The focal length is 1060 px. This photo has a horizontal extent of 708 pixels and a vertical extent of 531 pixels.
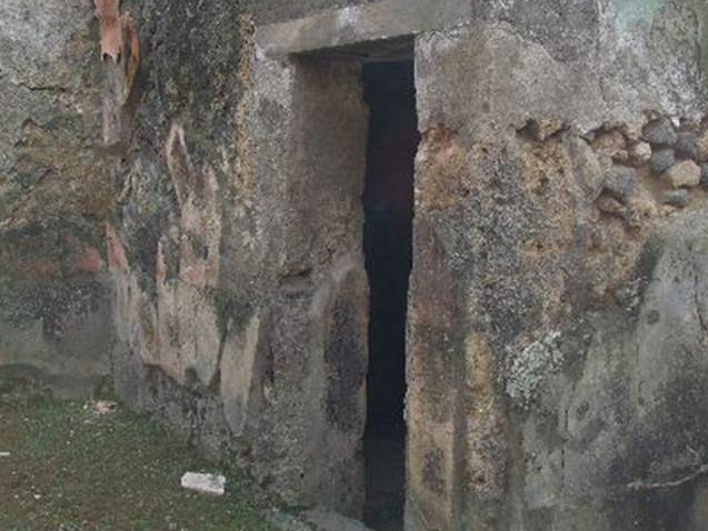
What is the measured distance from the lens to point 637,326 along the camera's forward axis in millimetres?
2619

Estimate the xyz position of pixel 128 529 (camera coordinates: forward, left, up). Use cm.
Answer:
(320, 69, -81)

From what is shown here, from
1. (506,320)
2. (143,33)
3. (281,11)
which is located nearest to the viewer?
(506,320)

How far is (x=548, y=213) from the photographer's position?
2.47 meters

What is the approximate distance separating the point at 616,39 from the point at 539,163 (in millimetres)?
345

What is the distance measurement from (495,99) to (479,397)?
2.27 ft

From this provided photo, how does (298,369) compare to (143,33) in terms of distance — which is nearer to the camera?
(298,369)

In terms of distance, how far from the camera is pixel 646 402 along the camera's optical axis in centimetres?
266

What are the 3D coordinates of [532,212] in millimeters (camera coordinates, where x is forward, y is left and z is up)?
(2461, -413, 122)

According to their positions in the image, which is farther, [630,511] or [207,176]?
[207,176]

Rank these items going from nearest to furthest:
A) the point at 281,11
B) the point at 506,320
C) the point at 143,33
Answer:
1. the point at 506,320
2. the point at 281,11
3. the point at 143,33

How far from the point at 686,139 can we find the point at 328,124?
109 cm

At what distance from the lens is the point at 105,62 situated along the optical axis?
449 centimetres

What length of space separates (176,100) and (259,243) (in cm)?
82

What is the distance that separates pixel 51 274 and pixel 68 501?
4.51ft

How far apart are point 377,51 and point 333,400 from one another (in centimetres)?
110

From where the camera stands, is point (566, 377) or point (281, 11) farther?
point (281, 11)

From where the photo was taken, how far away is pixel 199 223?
371 cm

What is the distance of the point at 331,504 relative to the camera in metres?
3.36

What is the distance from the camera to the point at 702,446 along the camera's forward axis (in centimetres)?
277

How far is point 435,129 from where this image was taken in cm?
256

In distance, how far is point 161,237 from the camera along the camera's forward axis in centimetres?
403

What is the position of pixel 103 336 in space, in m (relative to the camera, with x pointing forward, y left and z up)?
(4.58, 1.09, -0.31)
